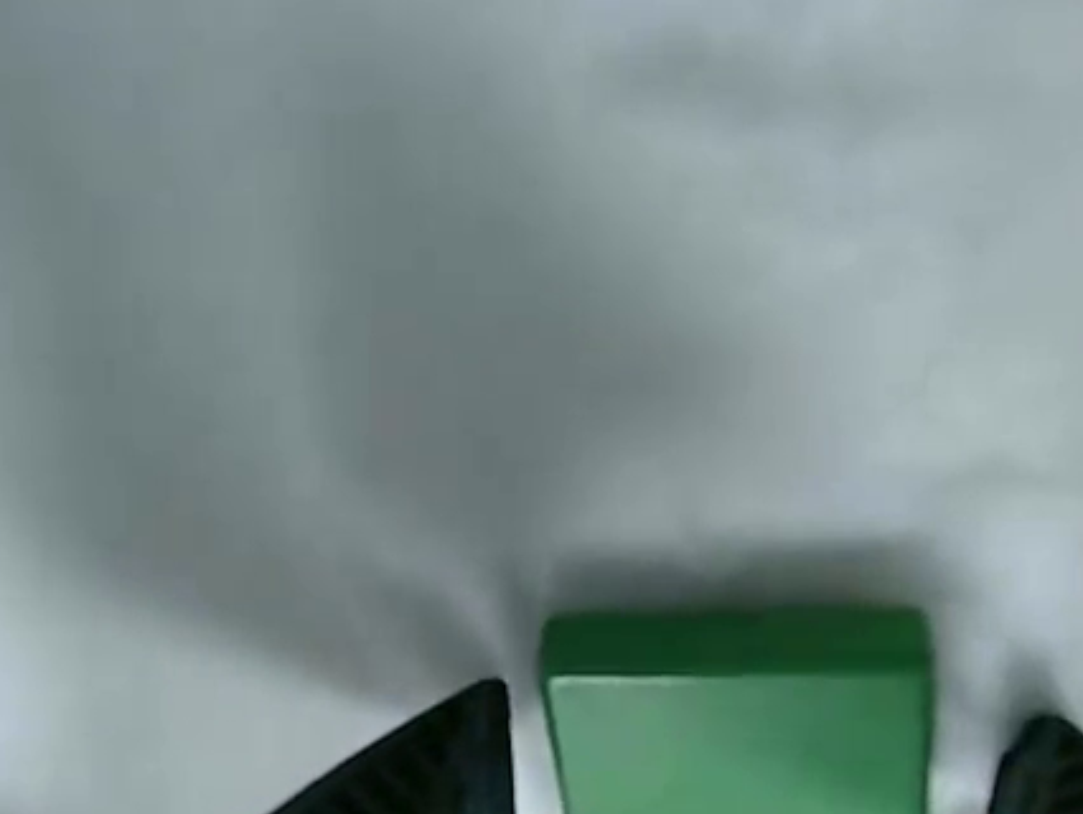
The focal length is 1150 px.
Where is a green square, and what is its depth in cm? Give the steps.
Pixel: (738, 749)
Opposite edges: (560, 766), (926, 766)
Size in pixels = 926 - 560 = 366 px
Physical size ≈ 3.8 cm
Depth = focal length × physical size / size in pixels = 1150 × 3.8 / 366 = 11.9 cm
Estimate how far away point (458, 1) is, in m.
0.092
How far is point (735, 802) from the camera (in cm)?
12.4
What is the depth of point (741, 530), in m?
0.114
